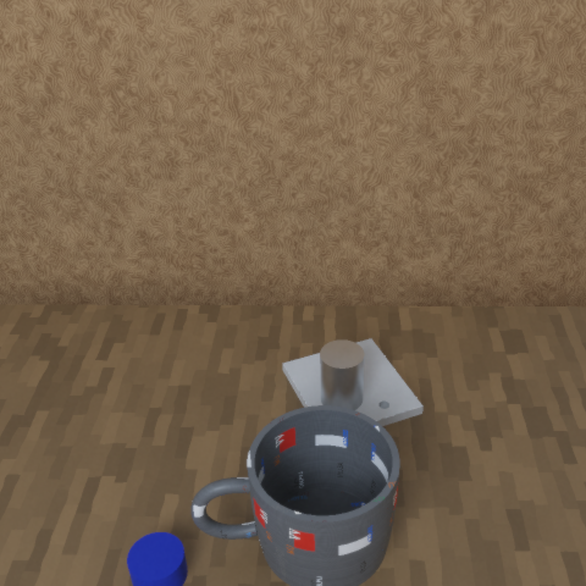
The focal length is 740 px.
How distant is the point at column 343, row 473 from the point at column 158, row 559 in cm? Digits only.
14.3

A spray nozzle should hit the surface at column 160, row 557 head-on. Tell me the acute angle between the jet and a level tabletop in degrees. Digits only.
90

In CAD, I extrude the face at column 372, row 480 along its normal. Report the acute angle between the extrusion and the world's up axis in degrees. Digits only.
86

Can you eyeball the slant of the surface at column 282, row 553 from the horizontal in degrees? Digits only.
87

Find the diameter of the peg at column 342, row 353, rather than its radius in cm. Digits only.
3.6

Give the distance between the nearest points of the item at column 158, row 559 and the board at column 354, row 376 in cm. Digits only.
14.3

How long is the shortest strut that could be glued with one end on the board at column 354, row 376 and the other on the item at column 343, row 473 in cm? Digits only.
4.1

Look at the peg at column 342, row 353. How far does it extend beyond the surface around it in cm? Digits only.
4.9

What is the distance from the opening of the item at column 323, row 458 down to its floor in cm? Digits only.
7.8

